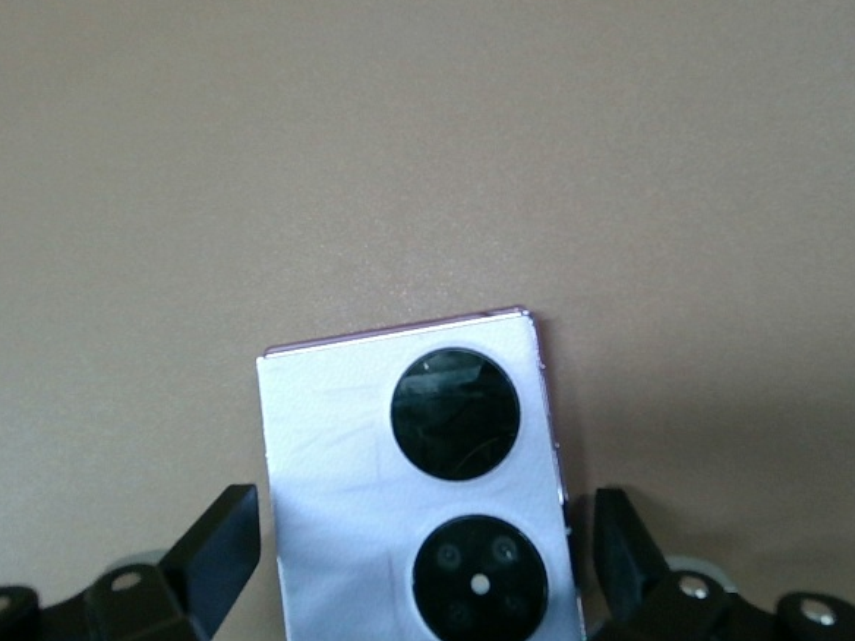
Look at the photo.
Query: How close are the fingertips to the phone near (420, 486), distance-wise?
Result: Looks like 2.9 cm.
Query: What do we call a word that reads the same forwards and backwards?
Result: It is called a palindrome.
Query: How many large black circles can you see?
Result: Two
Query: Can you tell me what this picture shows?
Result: A whitish phone with round black panels on its back lies on a plain beige-brown surface, between the black fingers of a gripper.
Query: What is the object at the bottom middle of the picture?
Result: A whitish phone
